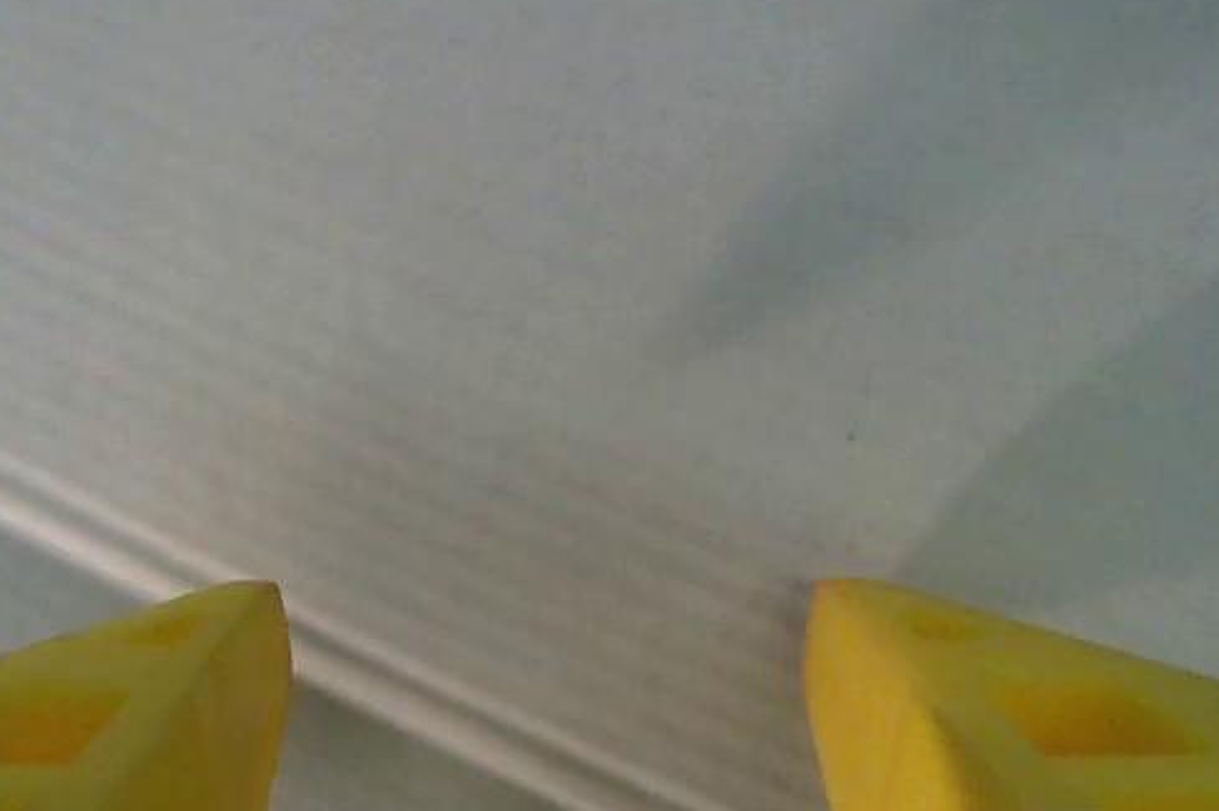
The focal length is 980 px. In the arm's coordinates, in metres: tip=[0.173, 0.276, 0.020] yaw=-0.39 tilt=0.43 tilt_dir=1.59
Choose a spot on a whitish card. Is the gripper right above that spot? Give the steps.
Whitish card: pixel (556, 165)
Where the gripper would land: (564, 588)
Gap right in the image: about 0.000 m
Gap up in the image: about 0.044 m
Image right, in the arm's axes = (cos(yaw), sin(yaw)) = (cos(-0.39), sin(-0.39)) = (0.925, -0.380)
Image up, in the arm's axes = (-sin(yaw), cos(yaw)) = (0.380, 0.925)
Move = gap right * image right + gap up * image up = 0.000 * (0.925, -0.380) + 0.044 * (0.380, 0.925) = (0.017, 0.041) m
Goal = tip + move = (0.173, 0.276) + (0.017, 0.041) = (0.190, 0.317) m
Length of the move = sqrt(0.017^2 + 0.041^2) = 0.044 m
Lined up (within 0.02 m)? 0.044 >= 0.02, so no
